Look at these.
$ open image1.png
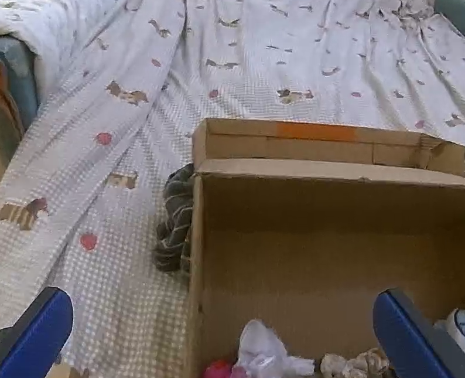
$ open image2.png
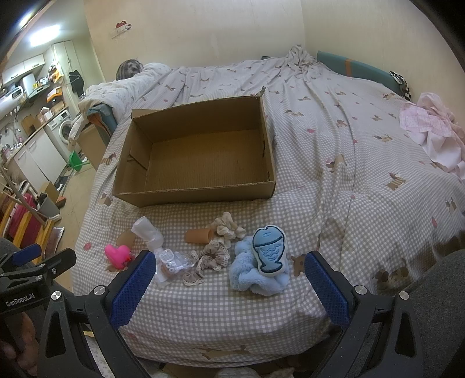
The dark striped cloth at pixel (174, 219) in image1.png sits 37.2 cm from the camera.
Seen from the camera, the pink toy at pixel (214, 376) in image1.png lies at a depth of 26.2 cm.
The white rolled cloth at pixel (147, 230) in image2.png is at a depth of 26.1 cm.
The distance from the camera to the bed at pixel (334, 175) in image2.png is 30.2 cm.
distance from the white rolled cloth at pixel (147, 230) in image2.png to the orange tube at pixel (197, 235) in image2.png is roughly 8.4 cm
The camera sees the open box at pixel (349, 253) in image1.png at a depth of 34.3 cm.
